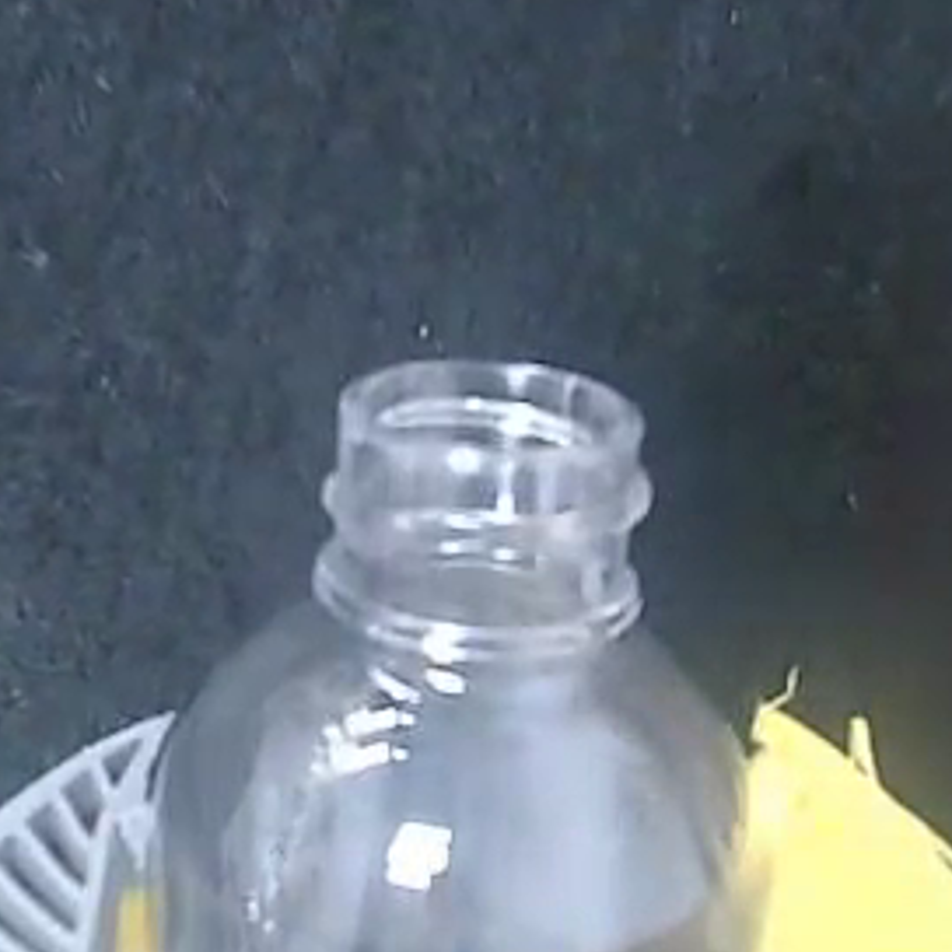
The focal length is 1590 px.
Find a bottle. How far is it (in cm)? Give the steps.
Location: (456, 904)
Edge pixels: (152, 885), (747, 885)
Apparent size = 747 − 152 = 595 px
True size ≈ 4.2 cm
Depth = focal length × true size / apparent size = 1590 × 4.2 / 595 = 11.2 cm
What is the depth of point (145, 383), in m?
0.172
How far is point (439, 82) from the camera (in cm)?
16.8
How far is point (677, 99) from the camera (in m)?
0.168
